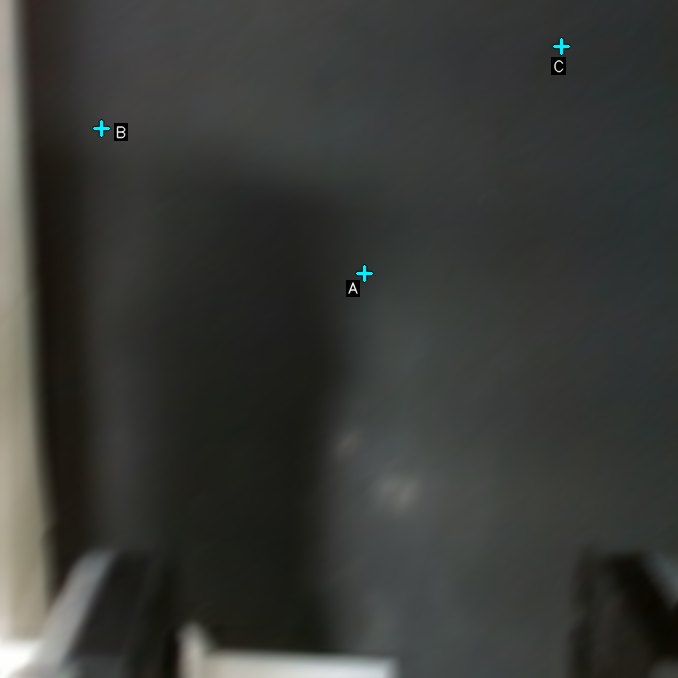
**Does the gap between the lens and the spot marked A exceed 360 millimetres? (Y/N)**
N.

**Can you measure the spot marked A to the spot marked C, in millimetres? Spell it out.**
Seventy-two millimetres.

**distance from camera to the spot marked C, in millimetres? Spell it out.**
One hundred forty-eight millimetres.

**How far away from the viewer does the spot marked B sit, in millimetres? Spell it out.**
One hundred forty-two millimetres.

